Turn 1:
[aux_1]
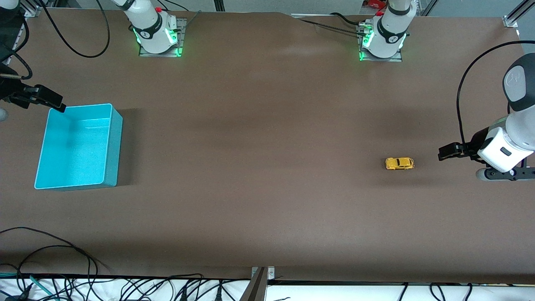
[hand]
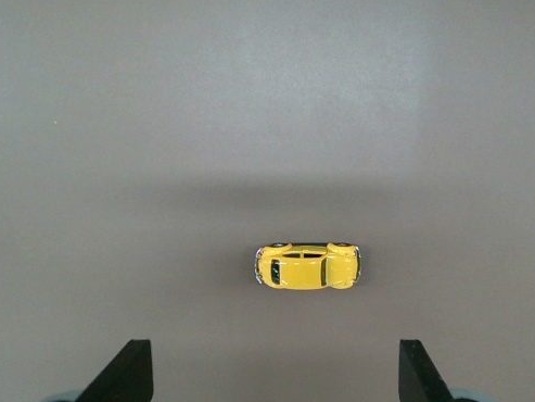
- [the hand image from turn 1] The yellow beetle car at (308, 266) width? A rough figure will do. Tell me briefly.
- Looks like 2 in.
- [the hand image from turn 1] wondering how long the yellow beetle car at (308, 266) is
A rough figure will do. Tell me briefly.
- Best guess, 4 in.
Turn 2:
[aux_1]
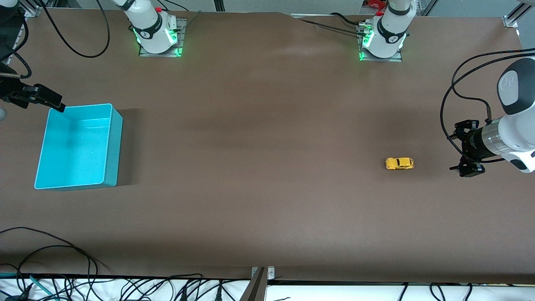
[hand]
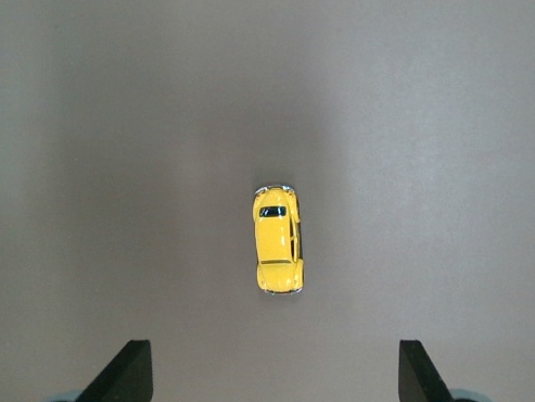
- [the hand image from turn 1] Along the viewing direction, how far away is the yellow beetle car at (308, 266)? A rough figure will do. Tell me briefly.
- Depth: 17 in.
